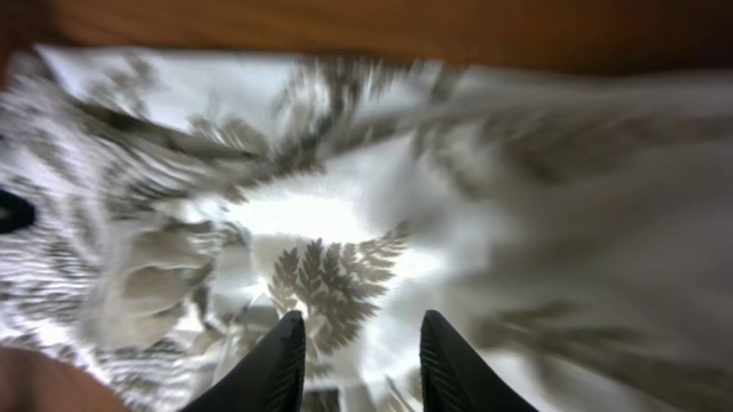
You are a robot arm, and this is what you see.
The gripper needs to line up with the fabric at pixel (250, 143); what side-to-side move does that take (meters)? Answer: left by 0.057 meters
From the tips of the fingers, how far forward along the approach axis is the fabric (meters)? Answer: 0.110 meters
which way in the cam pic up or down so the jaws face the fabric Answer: up
